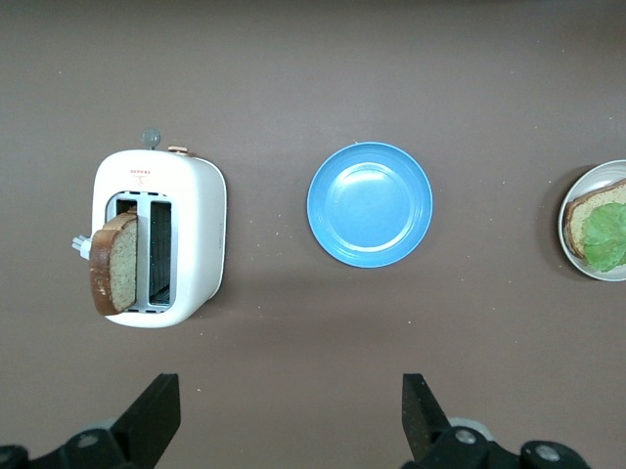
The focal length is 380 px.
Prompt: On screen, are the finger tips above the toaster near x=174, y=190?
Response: no

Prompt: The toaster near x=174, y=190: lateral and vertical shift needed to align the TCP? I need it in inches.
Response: 6 left and 4 up

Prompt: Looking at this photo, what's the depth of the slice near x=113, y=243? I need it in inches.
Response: 16

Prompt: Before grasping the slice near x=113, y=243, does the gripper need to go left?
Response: yes

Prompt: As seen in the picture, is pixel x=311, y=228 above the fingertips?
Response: yes

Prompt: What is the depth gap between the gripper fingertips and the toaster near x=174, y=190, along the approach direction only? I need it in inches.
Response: 12

